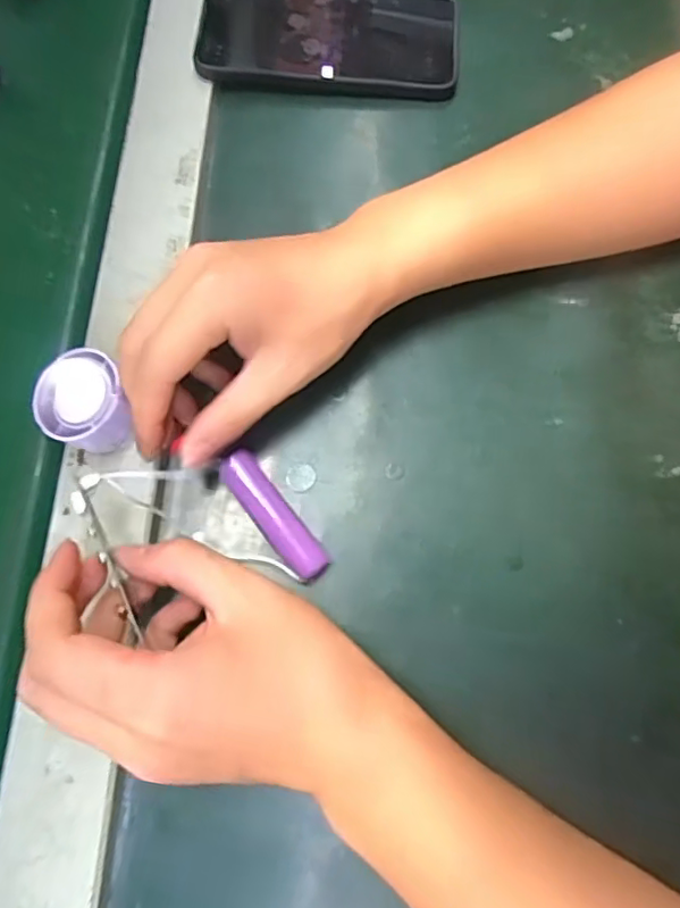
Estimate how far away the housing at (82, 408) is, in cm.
32.0
